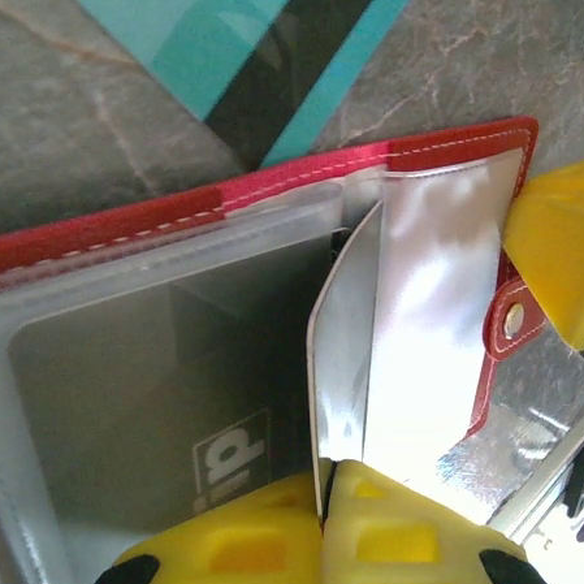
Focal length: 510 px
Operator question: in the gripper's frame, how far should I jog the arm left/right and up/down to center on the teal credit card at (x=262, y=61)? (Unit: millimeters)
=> 11 to the left and 71 up
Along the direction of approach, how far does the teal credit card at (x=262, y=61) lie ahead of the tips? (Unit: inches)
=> 0.6
